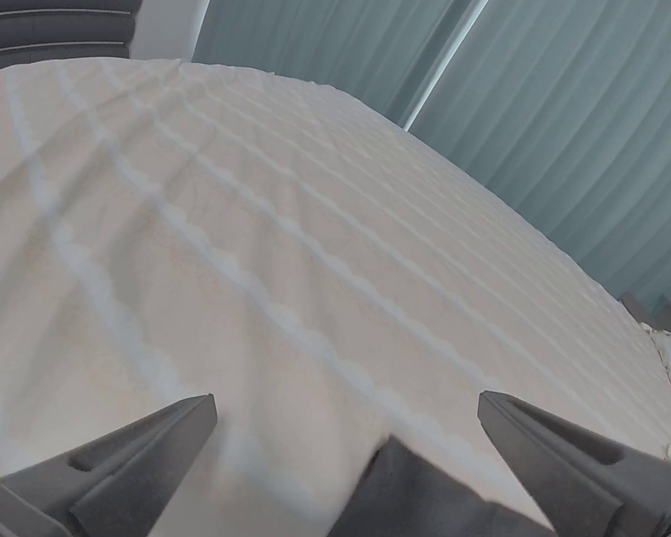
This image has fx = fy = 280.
Q: whats closer to the camera the surface at (542, 476) or the surface at (373, 7)
A: surface at (542, 476)
Q: Now determine: the surface at (96, 287) or the surface at (584, 386), which is farther from the camera?
A: surface at (584, 386)
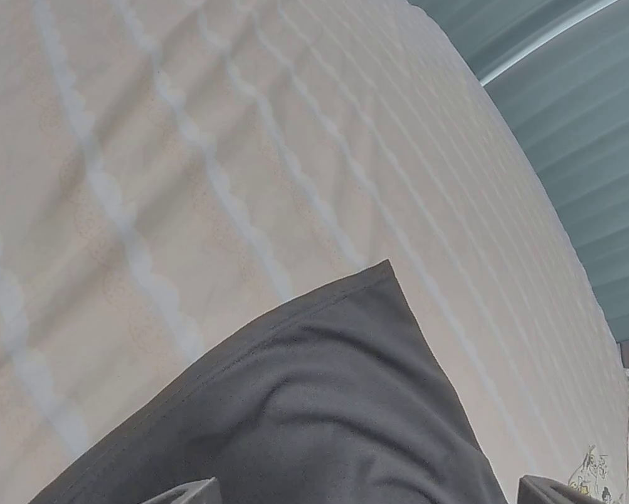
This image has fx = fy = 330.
Q: whats closer to the camera the surface at (420, 472) or the surface at (540, 147)
A: surface at (420, 472)
Q: Now determine: the surface at (298, 162) or the surface at (550, 128), which is farther from the camera?
A: surface at (550, 128)
